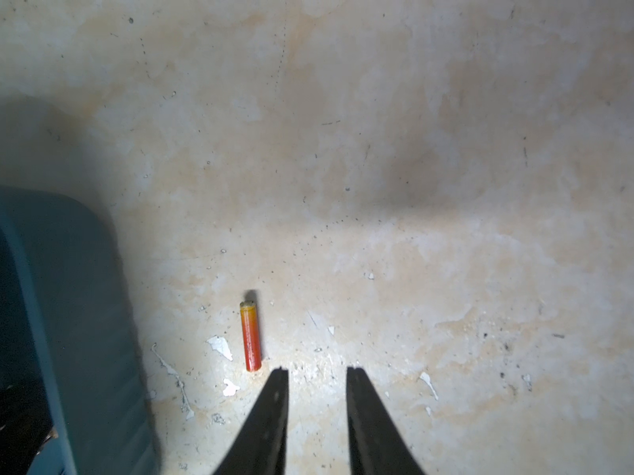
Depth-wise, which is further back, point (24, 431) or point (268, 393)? Point (24, 431)
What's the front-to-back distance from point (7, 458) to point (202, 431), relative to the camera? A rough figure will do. 6 cm
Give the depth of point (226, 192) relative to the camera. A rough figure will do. 17 cm
